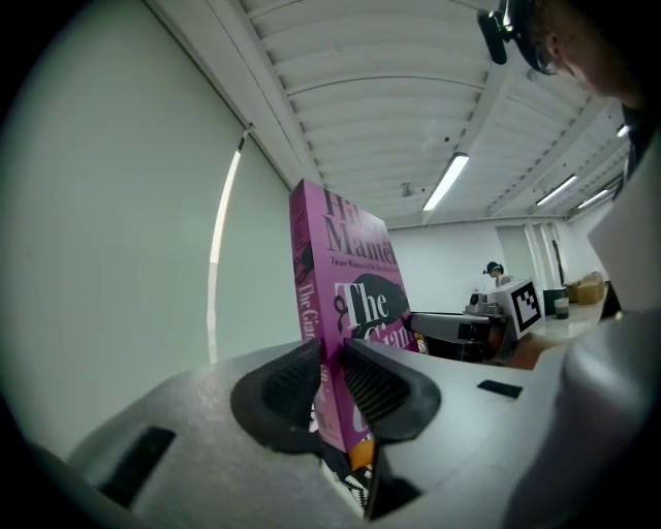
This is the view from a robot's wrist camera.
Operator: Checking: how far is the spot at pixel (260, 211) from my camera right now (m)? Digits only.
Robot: 1.07
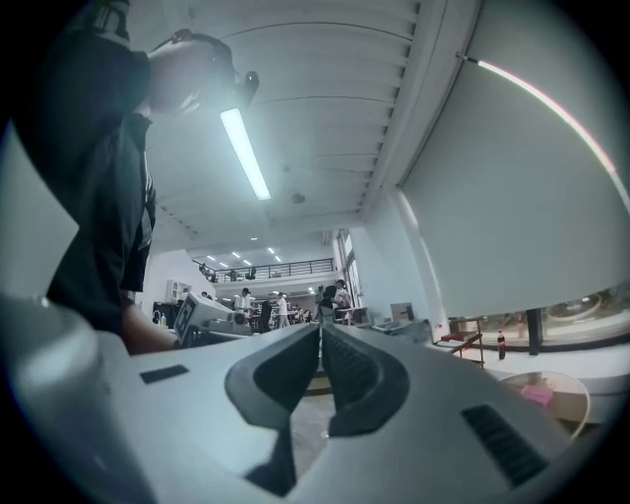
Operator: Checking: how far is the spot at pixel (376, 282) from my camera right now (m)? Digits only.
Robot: 2.69
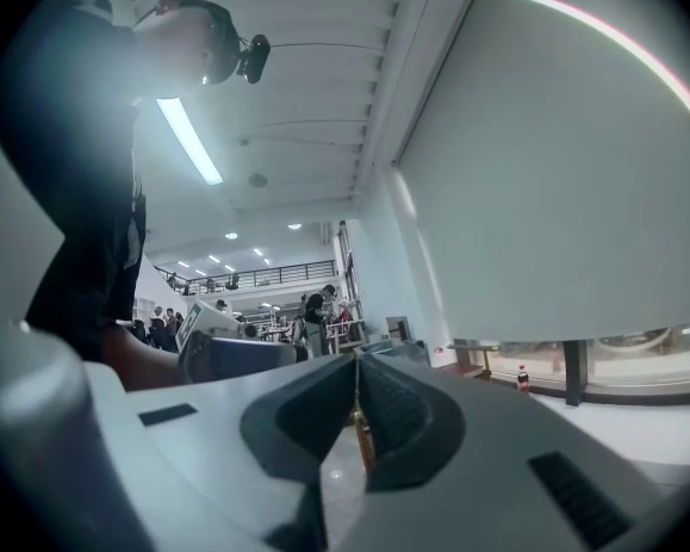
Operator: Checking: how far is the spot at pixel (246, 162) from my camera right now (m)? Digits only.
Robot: 1.71
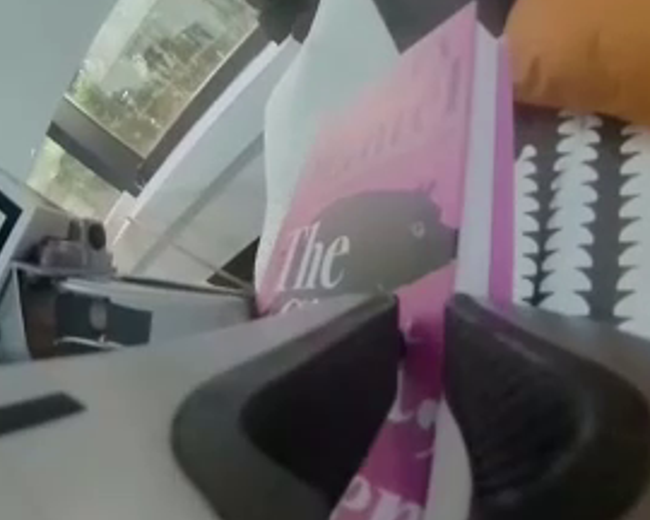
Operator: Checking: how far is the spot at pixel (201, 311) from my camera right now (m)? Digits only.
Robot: 0.21
